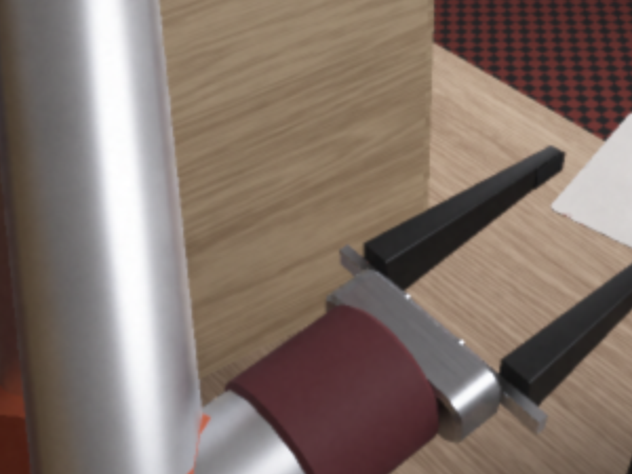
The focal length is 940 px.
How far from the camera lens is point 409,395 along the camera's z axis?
0.38 meters

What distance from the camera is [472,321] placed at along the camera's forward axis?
2.873ft

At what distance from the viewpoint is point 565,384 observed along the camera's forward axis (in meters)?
0.82

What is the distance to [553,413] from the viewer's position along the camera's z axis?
31.36 inches

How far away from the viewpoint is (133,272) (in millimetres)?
344

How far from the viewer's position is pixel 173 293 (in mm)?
356
